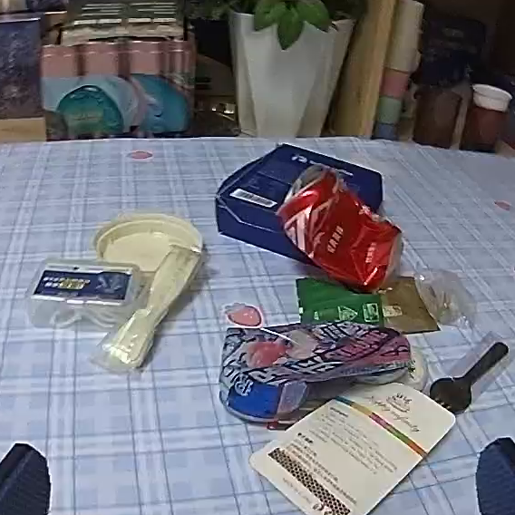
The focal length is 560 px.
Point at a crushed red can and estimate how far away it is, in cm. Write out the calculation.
Pixel: (345, 239)
Edges: (292, 188), (390, 277)
Apparent size = sqrt((390 - 292)^2 + (277 - 188)^2) = 132 px
Real size: about 10.1 cm
Depth = focal length * real size / apparent size = 560 * 10.1 / 132 = 42.8 cm
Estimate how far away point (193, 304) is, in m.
0.423
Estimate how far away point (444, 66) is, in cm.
99.7
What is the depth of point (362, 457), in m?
0.297
